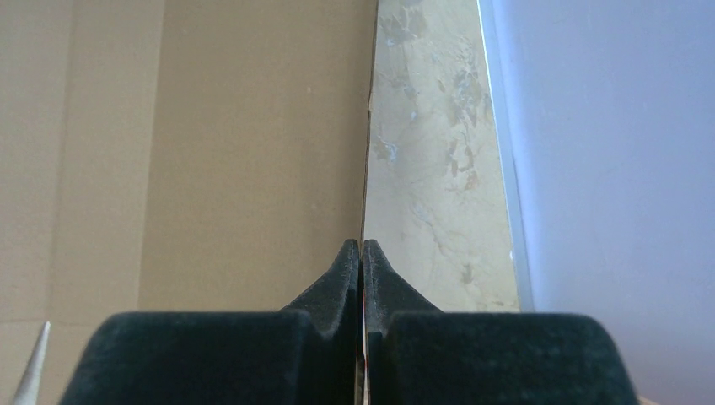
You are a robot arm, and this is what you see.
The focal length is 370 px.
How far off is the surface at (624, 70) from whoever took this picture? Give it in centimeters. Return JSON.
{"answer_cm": 32.1}
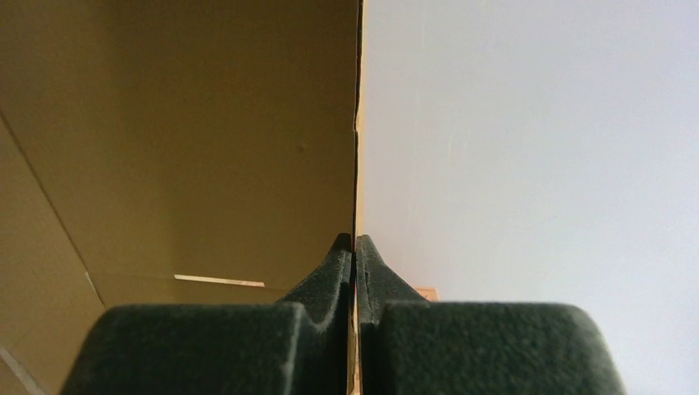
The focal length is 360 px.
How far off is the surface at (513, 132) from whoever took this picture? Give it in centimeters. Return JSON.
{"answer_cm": 47.4}
